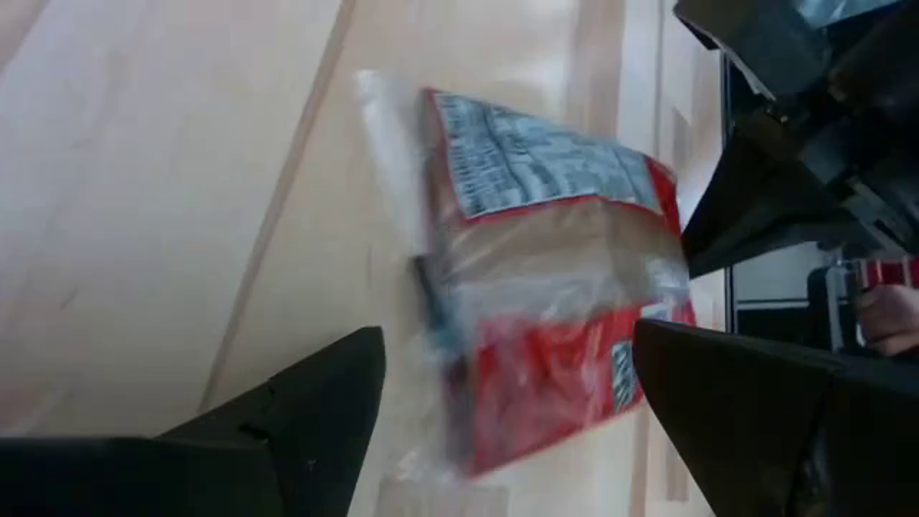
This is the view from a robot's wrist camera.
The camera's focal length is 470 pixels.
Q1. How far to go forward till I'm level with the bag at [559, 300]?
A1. 0.024 metres ahead.

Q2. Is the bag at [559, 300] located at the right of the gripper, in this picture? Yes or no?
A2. Yes

